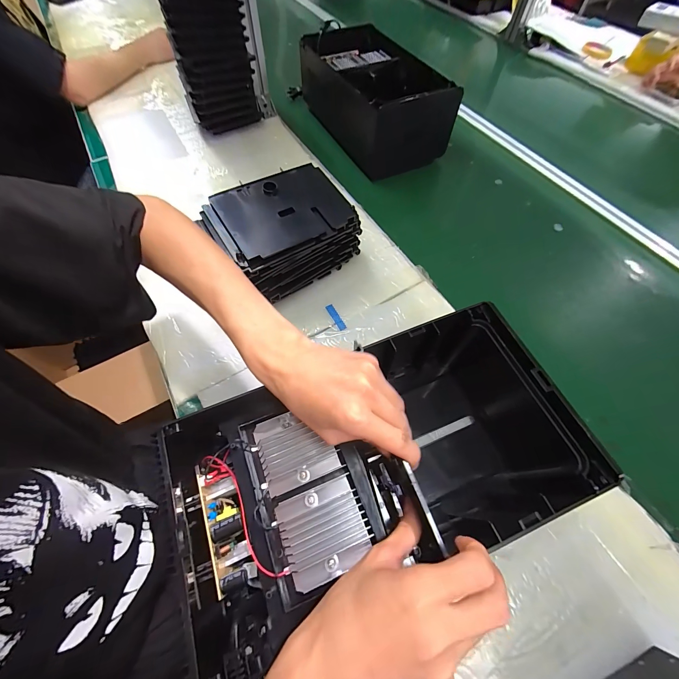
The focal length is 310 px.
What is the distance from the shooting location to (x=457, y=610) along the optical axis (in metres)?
0.178

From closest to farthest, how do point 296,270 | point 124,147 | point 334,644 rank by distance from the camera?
point 334,644
point 296,270
point 124,147

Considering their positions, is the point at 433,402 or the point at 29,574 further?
the point at 433,402

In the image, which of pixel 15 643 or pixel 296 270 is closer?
pixel 15 643

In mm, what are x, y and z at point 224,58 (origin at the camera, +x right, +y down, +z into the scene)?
(-221, -542, 592)

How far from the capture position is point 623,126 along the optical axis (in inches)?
36.88

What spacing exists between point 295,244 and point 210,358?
209 millimetres

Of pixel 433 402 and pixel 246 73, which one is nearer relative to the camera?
pixel 433 402

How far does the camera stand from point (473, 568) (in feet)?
0.588

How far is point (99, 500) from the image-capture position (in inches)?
9.51

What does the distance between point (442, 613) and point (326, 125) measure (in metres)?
0.918

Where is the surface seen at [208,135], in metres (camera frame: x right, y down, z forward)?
(-0.303, -0.473, 0.711)

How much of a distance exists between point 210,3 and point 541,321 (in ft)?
2.859

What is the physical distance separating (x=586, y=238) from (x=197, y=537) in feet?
2.538

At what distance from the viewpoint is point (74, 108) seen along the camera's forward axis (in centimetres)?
77.7

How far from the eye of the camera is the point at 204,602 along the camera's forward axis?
0.959 feet

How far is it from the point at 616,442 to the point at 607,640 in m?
0.431

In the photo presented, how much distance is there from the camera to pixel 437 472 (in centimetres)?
37.0

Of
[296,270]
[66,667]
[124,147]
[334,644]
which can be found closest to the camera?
[334,644]

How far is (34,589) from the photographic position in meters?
0.202

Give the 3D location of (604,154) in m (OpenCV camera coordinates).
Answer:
(0.893, -0.621, 1.033)

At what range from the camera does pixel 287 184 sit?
440 mm

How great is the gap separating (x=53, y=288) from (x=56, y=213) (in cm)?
5.7
